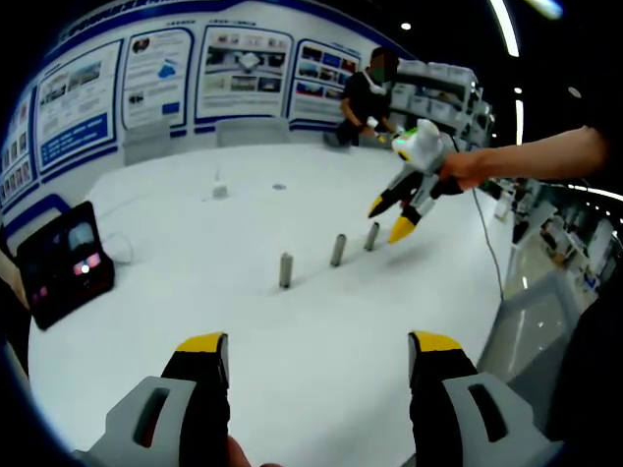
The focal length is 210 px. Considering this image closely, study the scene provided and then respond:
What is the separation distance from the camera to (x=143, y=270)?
251 millimetres

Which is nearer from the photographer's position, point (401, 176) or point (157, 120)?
point (401, 176)

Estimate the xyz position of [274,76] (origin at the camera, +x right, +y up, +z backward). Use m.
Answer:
(-0.390, 1.643, -1.701)

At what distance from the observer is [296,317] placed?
0.24 meters

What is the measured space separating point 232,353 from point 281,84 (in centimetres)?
236.6

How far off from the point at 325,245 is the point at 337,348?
196 mm

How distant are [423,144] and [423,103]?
260.5 centimetres

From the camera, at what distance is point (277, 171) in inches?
26.66

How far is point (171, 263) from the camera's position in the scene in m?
0.28

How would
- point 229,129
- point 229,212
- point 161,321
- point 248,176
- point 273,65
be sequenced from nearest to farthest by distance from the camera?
point 161,321 < point 229,212 < point 248,176 < point 229,129 < point 273,65

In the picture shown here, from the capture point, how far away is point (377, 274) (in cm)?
32.8

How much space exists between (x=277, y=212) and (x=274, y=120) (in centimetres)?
82.2

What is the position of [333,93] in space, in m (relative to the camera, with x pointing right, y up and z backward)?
(0.268, 1.744, -2.175)

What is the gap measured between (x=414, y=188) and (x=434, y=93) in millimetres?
3855

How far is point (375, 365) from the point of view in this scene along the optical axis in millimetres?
197

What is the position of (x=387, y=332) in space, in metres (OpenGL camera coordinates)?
(0.099, -0.129, -0.237)

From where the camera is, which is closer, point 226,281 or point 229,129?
point 226,281

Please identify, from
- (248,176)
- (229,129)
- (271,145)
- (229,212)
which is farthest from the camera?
(271,145)

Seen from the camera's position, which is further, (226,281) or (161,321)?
(226,281)

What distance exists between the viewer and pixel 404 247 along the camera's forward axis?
40.6 centimetres

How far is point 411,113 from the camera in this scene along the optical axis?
2.10 m

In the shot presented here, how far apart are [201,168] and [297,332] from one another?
657mm

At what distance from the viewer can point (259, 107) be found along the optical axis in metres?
1.85
